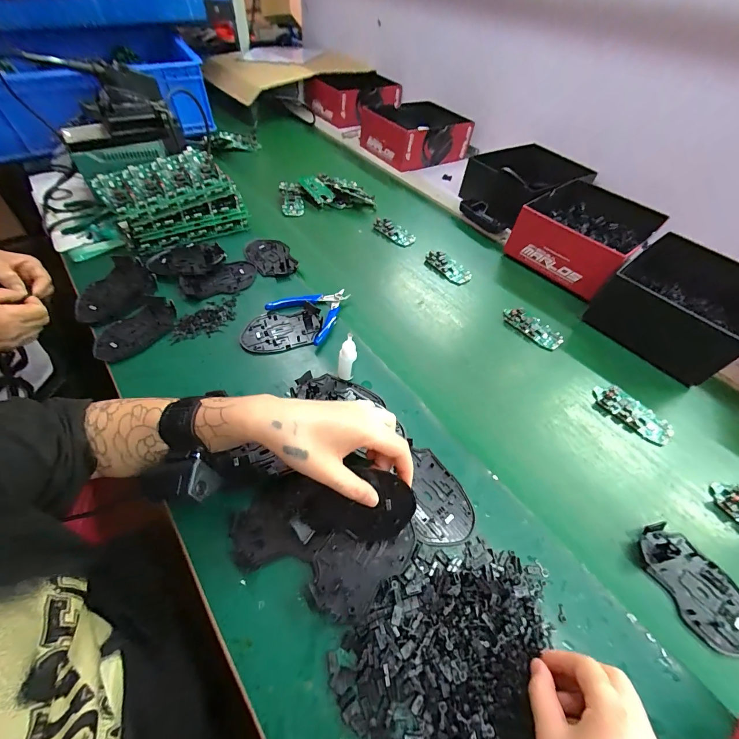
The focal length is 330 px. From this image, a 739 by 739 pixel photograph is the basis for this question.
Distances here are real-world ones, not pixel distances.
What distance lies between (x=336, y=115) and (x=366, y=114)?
17.2 cm

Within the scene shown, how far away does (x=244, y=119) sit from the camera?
1040 mm

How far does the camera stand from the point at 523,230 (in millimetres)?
612

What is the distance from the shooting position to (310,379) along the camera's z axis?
43.2cm

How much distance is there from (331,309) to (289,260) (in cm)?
13.5

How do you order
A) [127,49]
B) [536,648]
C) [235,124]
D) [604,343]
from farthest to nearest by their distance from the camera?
[235,124]
[127,49]
[604,343]
[536,648]

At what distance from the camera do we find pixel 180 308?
1.648ft

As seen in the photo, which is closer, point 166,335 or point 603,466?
point 603,466

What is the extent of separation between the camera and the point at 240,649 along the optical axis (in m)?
0.279

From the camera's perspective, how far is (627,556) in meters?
0.345

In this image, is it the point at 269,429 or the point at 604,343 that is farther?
the point at 604,343

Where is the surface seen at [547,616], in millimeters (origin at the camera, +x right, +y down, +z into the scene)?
(160, 223, 301)

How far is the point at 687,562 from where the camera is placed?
1.123 feet

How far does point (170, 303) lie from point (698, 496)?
2.401 ft

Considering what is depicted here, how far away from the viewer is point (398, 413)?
0.420 m

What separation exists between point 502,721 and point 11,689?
12.85 inches

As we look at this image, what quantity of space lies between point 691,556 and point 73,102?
1.204 metres

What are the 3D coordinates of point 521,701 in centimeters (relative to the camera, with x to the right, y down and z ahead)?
(11.9, 26.0, 26.2)

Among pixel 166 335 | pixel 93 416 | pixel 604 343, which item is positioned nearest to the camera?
pixel 93 416

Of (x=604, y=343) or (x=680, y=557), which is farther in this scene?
(x=604, y=343)

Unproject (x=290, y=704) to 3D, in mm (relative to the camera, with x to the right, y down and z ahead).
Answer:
(-62, 262, 262)

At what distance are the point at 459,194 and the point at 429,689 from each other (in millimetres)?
871

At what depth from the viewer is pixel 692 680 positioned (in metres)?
0.282
